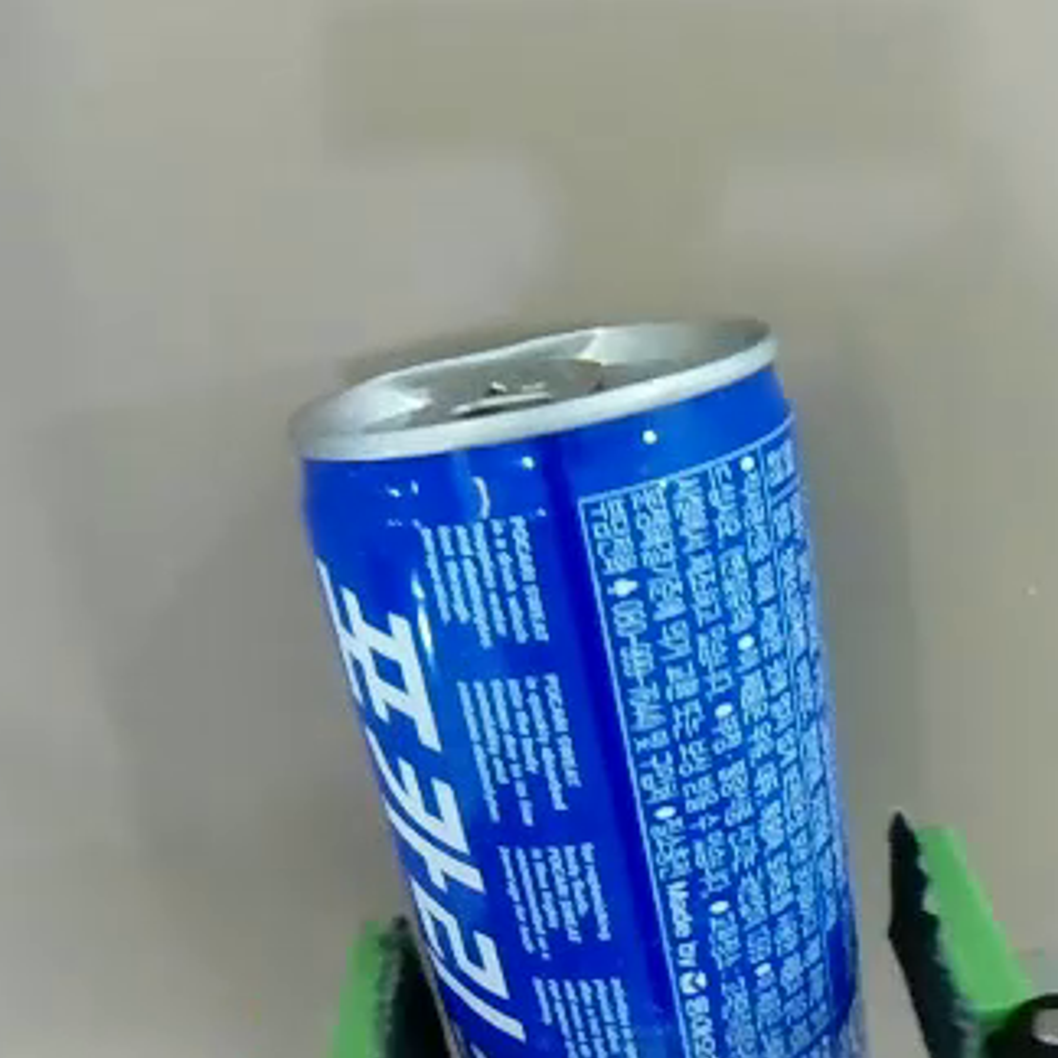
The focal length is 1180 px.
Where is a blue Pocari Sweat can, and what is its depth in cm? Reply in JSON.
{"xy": [556, 524], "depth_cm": 10.1}
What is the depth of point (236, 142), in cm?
13.8
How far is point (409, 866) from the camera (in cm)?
12.6
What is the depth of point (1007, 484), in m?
0.154
